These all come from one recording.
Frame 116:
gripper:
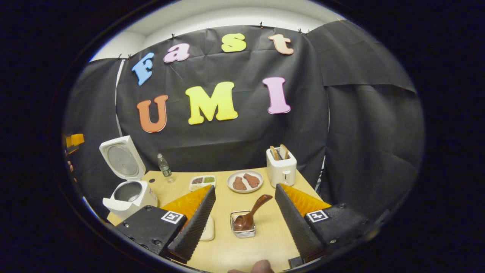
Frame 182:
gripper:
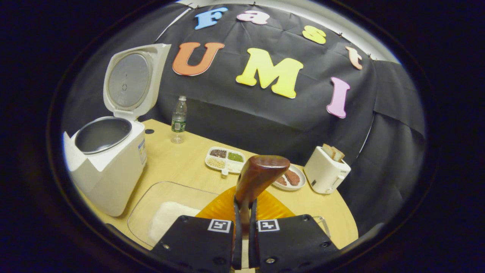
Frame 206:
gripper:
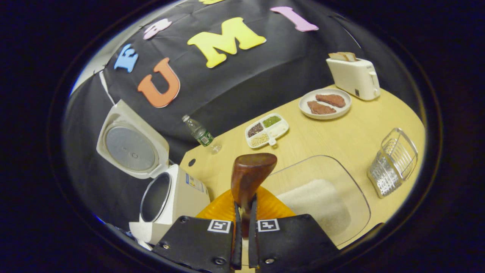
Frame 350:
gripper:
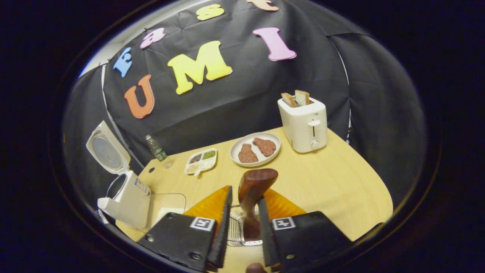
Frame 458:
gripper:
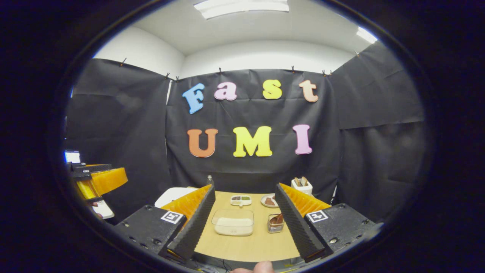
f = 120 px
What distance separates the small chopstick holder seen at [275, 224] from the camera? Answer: 17.1 inches
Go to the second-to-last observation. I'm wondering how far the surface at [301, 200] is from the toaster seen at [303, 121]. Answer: 9.2 inches
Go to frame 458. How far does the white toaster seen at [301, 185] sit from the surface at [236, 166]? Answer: 24.0 inches
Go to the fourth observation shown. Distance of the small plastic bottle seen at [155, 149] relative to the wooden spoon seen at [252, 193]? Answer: 24.3 inches
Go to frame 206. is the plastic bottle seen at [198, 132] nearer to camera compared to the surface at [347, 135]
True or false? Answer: false
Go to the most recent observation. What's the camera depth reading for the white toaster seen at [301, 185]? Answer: 29.7 inches
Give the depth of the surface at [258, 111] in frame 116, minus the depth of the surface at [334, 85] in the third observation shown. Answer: 16.4 inches
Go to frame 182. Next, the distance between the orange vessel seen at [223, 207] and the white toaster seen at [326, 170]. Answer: 17.7 inches
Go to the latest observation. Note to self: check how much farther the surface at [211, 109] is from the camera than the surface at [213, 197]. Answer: 40.9 inches
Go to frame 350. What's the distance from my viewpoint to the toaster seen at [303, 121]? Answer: 12.1 inches
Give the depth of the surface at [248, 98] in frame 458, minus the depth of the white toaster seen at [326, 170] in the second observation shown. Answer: 31.3 inches
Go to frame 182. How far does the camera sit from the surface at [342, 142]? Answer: 26.9 inches
